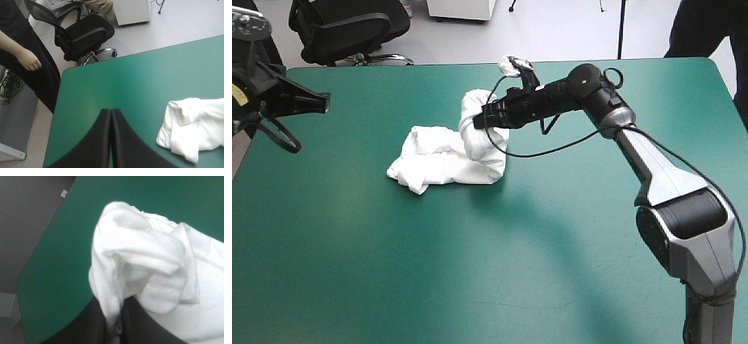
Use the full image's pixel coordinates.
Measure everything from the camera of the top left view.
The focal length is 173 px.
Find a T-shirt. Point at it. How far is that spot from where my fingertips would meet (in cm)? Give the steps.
Where the fingertips would meet: at (113, 120), depth: about 12.0 cm
T-shirt: at (193, 129), depth: about 46.5 cm
Ahead = object depth - fingertip depth = 46.5 - 12.0 = 34.5 cm
Right of the fingertips: about 21.7 cm
Down from the fingertips: about 11.3 cm
Distance = sqrt(ahead^2 + right^2 + down^2) = sqrt(34.5^2 + 21.7^2 + 11.3^2) = 42.3 cm
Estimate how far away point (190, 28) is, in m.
1.81
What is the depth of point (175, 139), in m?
0.47
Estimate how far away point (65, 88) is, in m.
0.71
